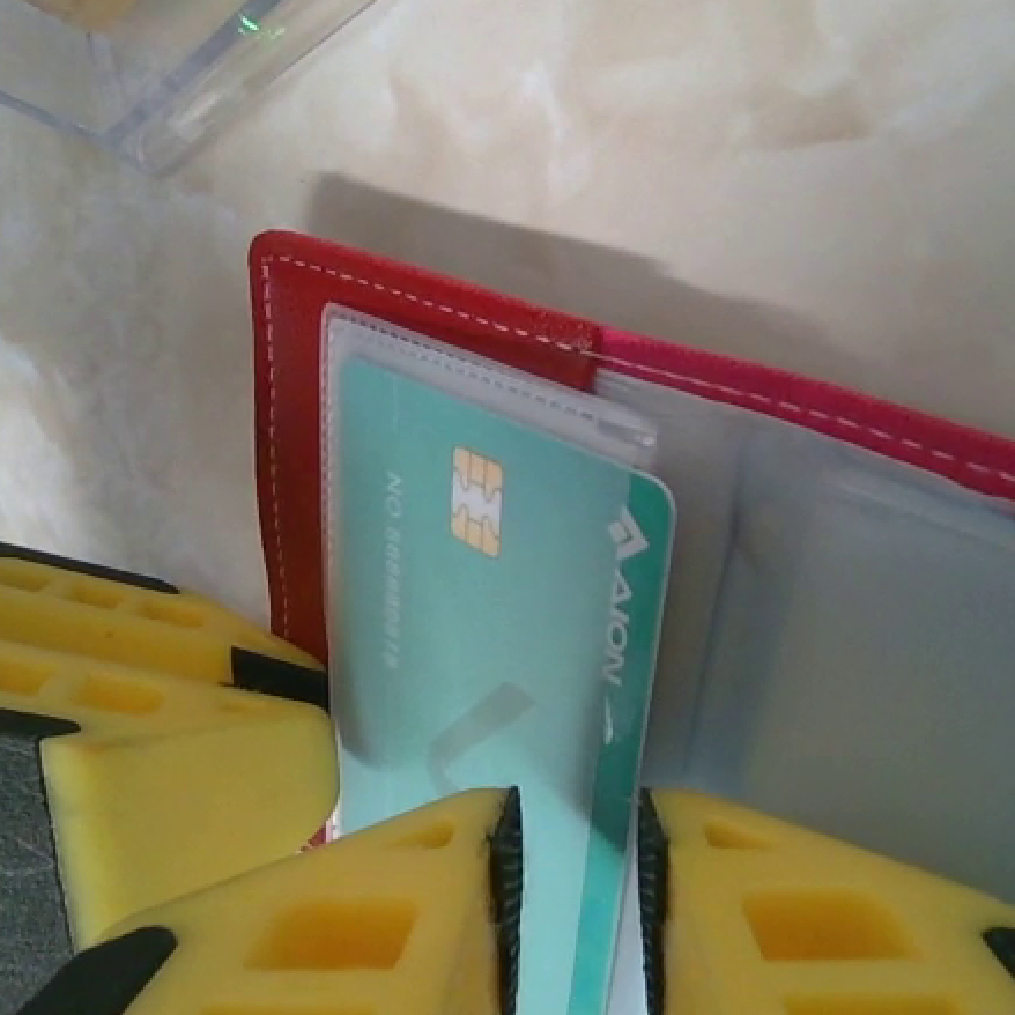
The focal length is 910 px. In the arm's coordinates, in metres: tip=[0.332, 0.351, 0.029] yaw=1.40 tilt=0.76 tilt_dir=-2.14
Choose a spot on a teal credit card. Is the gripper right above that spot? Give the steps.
Teal credit card: pixel (500, 553)
Spot straight below the gripper: (621, 807)
Offset right in the image: about -0.016 m
Offset up in the image: about 0.026 m
Image right, in the arm's axes = (cos(yaw), sin(yaw)) = (cos(1.40), sin(1.40)) = (0.170, 0.985)
Image up, in the arm's axes = (-sin(yaw), cos(yaw)) = (-0.985, 0.170)
Move = offset right * image right + offset up * image up = -0.016 * (0.170, 0.985) + 0.026 * (-0.985, 0.170) = (-0.028, -0.011) m
Target = tip + move = (0.332, 0.351) + (-0.028, -0.011) = (0.304, 0.340) m
Distance to move = sqrt((-0.028)^2 + (-0.011)^2) = 0.030 m
Lined up (within 0.02 m)? 0.030 >= 0.02, so no
